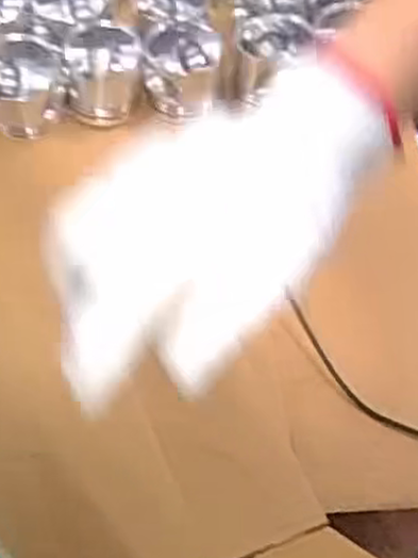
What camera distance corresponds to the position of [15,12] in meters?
0.869

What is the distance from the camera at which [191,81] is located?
83.2 centimetres

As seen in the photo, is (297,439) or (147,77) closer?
(297,439)

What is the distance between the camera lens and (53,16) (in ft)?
2.851

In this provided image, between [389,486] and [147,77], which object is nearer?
[389,486]

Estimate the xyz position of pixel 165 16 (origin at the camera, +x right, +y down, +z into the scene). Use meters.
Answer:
(-0.052, -0.304, 0.878)

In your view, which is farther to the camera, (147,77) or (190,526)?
(147,77)

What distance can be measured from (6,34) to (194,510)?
53.9 cm

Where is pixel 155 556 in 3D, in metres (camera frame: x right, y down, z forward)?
(-0.044, 0.230, 0.612)

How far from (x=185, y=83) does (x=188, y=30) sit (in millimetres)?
74

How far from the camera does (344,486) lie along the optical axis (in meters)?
0.657

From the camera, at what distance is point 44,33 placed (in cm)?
85.0

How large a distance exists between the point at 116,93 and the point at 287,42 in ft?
0.675

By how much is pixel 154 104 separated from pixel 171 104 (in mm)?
20

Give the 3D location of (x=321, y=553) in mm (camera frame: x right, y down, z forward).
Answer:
(89, 217, 595)

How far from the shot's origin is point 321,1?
3.004 feet

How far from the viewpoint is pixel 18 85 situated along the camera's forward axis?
0.814m

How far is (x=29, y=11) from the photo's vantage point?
2.862 ft

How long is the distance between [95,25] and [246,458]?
0.509 m

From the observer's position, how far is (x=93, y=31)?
842 millimetres

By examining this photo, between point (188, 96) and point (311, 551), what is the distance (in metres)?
0.492

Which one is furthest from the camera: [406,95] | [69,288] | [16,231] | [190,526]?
[16,231]

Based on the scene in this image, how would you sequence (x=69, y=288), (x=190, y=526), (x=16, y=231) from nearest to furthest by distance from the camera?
(x=69, y=288) → (x=190, y=526) → (x=16, y=231)
